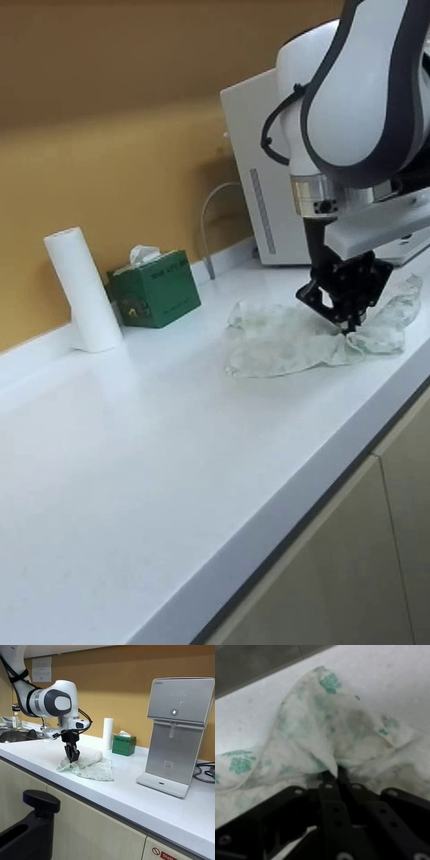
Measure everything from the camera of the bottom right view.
deeper object, the spot at (274,655) vs the towel near (305,731):
The spot at (274,655).
spatial distance the spot at (274,655) to the towel near (305,731):
90 cm.
the spot at (220,684) depth (from camera):
95 cm.
camera-to-spot at (349,696) distance:
15 cm.
line length the spot at (220,684) to the spot at (225,681):
3 cm.
farther one between the spot at (225,681) and the spot at (265,686):
The spot at (225,681).
the spot at (362,771) camera depth:
16 cm.
camera range to the spot at (377,776):
16 cm.
